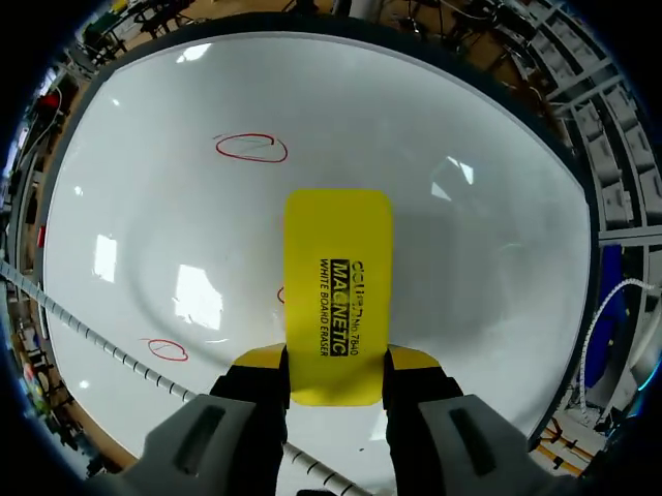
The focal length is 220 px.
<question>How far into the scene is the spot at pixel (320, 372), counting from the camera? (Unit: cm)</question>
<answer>Estimated at 8.5 centimeters.</answer>
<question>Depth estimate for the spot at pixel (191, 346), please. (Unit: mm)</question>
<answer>Close to 120 millimeters.</answer>
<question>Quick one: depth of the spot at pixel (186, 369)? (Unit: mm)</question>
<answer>About 118 millimeters.</answer>
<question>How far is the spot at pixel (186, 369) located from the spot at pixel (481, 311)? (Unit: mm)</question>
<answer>roughly 233 millimeters</answer>
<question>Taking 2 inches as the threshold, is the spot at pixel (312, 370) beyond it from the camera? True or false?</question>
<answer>true</answer>
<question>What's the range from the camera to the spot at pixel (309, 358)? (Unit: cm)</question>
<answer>The camera is 8.5 centimeters from the spot at pixel (309, 358).</answer>
